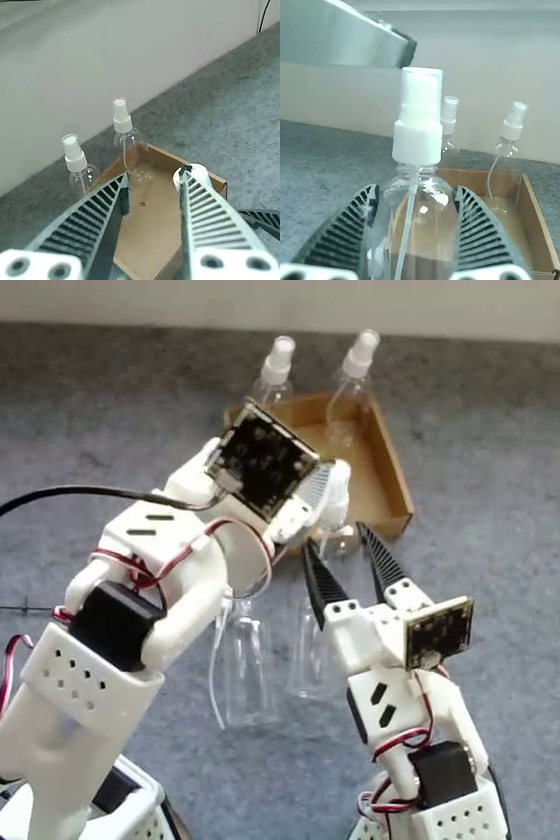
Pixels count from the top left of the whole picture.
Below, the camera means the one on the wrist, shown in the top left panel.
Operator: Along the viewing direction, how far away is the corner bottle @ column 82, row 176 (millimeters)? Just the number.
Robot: 315
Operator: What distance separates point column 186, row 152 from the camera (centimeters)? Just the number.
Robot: 42.9
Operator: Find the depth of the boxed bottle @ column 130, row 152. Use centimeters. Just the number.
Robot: 37.0
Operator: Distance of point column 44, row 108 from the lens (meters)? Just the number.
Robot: 0.433
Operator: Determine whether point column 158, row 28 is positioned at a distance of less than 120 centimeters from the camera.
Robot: yes
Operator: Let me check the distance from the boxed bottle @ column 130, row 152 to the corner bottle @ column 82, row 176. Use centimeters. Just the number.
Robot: 8.2
